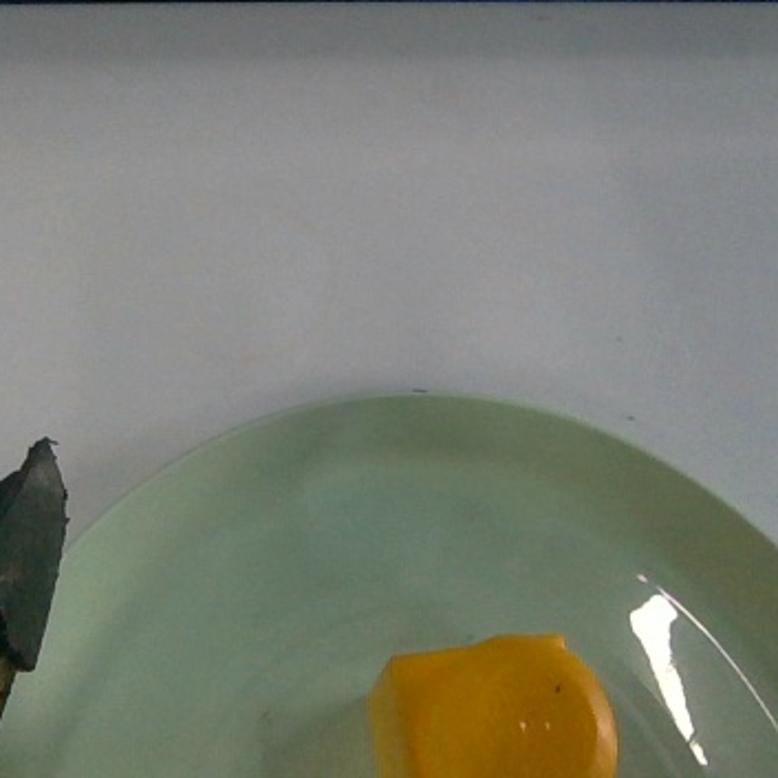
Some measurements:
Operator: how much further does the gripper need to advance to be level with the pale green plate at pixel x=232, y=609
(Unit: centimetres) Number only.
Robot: 4.9
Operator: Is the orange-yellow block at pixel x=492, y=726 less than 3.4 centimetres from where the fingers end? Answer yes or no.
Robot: no
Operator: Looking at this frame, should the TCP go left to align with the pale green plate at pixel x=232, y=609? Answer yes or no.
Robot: yes
